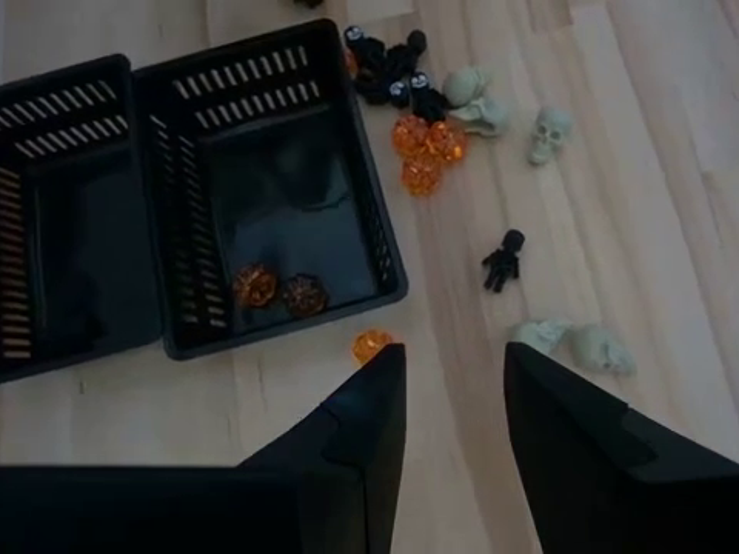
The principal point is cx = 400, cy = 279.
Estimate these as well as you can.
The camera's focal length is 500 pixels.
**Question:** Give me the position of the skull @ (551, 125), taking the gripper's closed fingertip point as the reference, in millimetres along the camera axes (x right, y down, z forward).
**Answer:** (73, -106, 174)

